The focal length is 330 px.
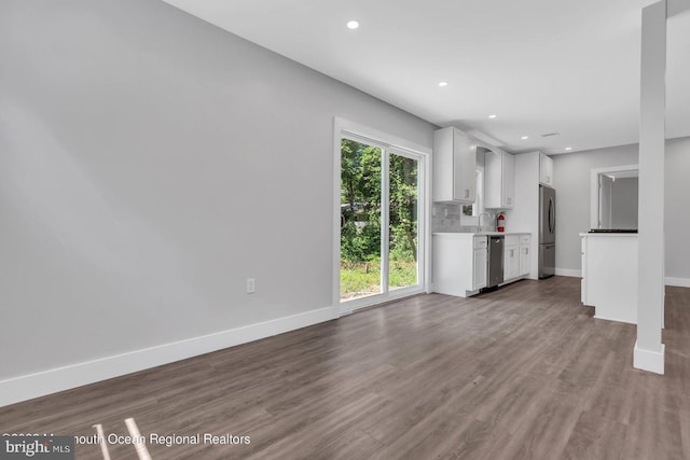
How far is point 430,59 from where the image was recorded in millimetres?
3029

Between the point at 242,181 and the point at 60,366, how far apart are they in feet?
5.42

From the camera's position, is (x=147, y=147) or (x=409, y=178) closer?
(x=147, y=147)

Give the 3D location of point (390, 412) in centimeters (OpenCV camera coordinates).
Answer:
(24, 95, 173)

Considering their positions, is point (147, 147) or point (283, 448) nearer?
point (283, 448)

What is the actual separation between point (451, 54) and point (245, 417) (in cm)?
316

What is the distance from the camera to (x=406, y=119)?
14.6ft

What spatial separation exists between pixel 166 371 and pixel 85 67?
198 cm

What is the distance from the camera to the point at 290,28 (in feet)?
8.46

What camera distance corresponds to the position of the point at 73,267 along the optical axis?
197 centimetres

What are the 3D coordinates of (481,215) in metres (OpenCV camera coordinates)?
(2.54, -0.26, 6.17)

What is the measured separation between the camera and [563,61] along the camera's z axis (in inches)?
120

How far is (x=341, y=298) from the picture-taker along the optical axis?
3.70 metres

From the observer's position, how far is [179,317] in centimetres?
239

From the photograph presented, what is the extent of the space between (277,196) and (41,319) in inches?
69.2

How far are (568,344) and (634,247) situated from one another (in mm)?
1378

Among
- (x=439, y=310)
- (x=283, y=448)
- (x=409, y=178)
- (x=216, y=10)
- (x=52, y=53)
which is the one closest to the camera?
(x=283, y=448)

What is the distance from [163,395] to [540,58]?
3.92m

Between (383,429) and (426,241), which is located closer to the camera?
(383,429)

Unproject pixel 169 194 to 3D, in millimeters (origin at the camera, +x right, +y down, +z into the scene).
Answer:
(-1240, -252, 2346)

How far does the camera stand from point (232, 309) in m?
2.68

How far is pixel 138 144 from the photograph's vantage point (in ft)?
7.22

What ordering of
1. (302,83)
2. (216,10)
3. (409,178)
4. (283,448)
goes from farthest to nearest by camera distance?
1. (409,178)
2. (302,83)
3. (216,10)
4. (283,448)
